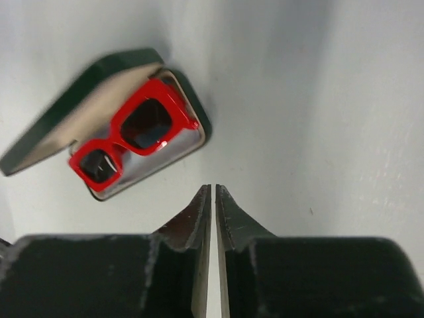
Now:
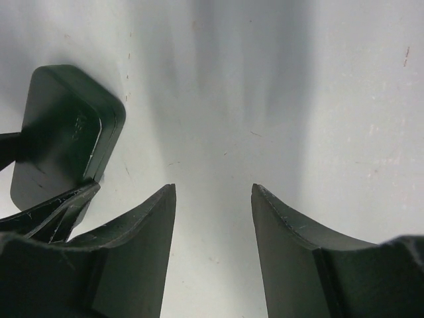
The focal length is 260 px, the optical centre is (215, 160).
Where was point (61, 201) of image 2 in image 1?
moved
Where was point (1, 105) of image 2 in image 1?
[73, 71]
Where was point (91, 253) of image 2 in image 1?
on the gripper
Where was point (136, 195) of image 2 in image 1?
[185, 189]
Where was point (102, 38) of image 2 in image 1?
[203, 37]
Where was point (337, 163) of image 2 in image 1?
[402, 210]
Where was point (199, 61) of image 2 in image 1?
[296, 83]
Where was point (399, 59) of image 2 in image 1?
out of view
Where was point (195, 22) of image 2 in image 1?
[305, 48]
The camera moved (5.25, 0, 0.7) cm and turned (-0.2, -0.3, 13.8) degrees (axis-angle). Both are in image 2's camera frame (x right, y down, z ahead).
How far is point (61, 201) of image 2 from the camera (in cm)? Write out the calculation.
In image 1: it moved, so can't triangulate
Estimated depth ≈ 19.6 cm
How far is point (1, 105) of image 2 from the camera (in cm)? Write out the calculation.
In image 1: (73, 71)
Lens distortion: small
Corrected for the turn = (73, 71) rotated by (0.2, 0.3, -13.8) degrees = (57, 106)
Shift in x = 57 − 1 = 56 px
Pixels from centre = 57 − 215 = -158 px
Depth = (focal length × move right − pixels from centre × move ahead) / shift = (260 × 5.25 − (-158) × 0.7) / 56 = (1365 − (-110.6)) / 56 = 1475.6 / 56 = 26.3 cm
